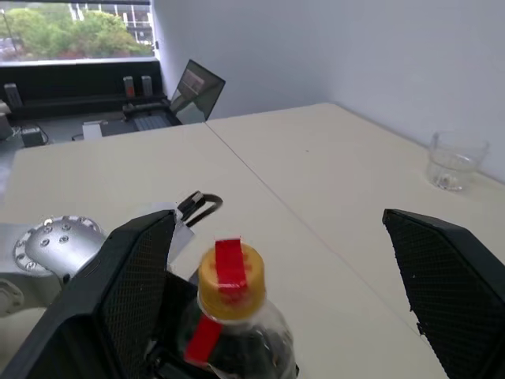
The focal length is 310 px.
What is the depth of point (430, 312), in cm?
7.9
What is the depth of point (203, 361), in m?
0.15
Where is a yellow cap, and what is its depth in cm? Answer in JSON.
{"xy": [233, 300], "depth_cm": 12.7}
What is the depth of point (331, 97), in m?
0.83
